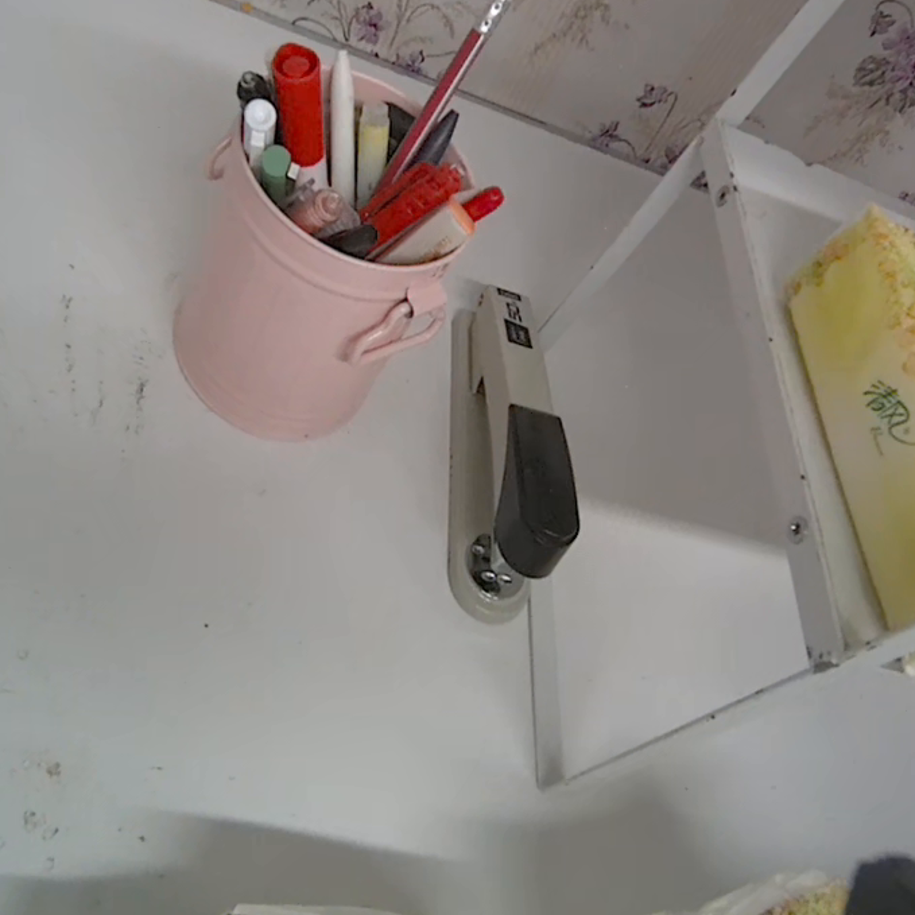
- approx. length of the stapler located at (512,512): 14.5 cm.
